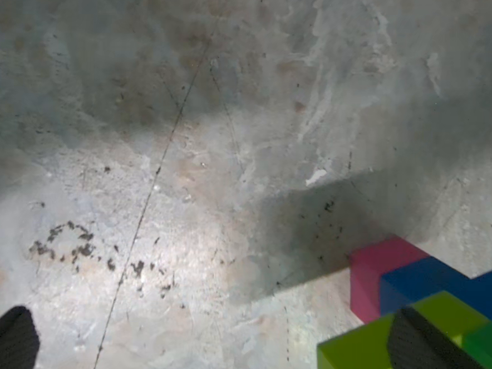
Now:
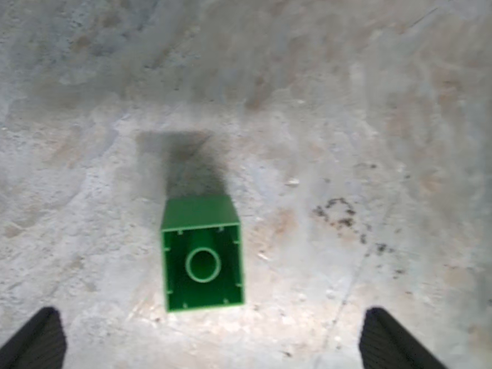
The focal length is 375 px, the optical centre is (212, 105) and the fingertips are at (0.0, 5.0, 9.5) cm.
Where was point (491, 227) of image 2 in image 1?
[268, 205]
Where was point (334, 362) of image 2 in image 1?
out of view
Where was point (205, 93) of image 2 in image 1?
out of view
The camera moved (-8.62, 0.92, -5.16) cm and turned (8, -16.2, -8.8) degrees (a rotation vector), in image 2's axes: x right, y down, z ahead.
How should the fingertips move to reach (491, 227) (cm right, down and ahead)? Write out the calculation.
Match in image 1: (268, 205)
Lens distortion: small
Corrected for the turn = (268, 205) rotated by (-8, 16.2, 8.8) degrees = (367, 293)
Parallax in x = 367 - 491 = -124 px
Pixels from centre = 367 - 212 = 155 px
Depth = (focal length · move right - pixels from centre · move ahead) / parallax = (375 · (-8.62) - 155 · (-5.16)) / (-124) = (-3232.5 - (-799.8)) / (-124) = -2432.7 / (-124) = 19.6 cm
Right of the camera ≈ 14.6 cm
Down from the camera ≈ 6.0 cm
Offset = (right, down, depth) - fingertips = (14.6, 6.0, 19.6) - (0.0, 5.0, 9.5) = (14.6, 1.0, 10.1) cm
Between the fingers? no
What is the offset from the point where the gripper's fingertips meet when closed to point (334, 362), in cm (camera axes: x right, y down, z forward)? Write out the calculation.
Match in image 1: out of view, so can't triangulate
Depth ≈ 19.5 cm
Right of the camera ≈ 6.4 cm
Down from the camera ≈ 12.5 cm
Offset = (right, down, depth) - fingertips = (6.4, 12.5, 19.5) - (0.0, 5.0, 9.5) = (6.4, 7.5, 10.0) cm
Between the fingers? no
